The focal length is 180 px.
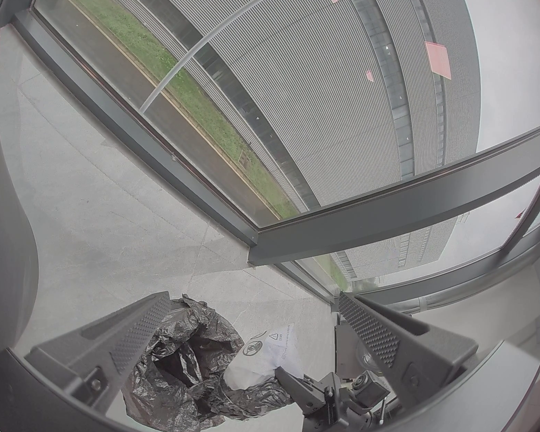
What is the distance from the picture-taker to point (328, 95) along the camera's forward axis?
41.1 centimetres

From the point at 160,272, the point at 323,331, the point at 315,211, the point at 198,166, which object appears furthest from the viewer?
the point at 323,331

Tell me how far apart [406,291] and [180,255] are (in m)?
1.983

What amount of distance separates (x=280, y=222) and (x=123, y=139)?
697 mm

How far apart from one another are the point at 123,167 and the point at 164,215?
0.197 m

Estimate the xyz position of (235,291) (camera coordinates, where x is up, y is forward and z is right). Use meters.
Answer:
(-0.309, 0.692, -0.135)

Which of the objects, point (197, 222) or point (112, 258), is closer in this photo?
point (112, 258)

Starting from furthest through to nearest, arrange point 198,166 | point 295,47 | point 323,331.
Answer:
point 323,331 → point 198,166 → point 295,47

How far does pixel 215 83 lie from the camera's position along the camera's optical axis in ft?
1.281

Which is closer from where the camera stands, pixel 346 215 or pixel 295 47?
pixel 295 47

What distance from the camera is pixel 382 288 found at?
5.303 feet

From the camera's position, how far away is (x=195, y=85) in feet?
1.279

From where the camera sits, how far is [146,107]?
0.421 meters

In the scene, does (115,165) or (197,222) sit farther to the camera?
(197,222)

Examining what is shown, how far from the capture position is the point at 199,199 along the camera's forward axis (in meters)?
0.612

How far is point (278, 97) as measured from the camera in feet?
1.388

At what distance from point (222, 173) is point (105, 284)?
0.508 m

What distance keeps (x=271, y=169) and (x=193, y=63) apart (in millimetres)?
409

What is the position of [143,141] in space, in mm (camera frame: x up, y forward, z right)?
(230, 443, -386)

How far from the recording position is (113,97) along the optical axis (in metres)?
0.353

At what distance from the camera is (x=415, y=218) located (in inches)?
20.45

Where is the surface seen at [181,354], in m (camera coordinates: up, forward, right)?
(-0.293, 0.293, -0.176)

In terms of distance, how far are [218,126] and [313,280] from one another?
4.183 feet
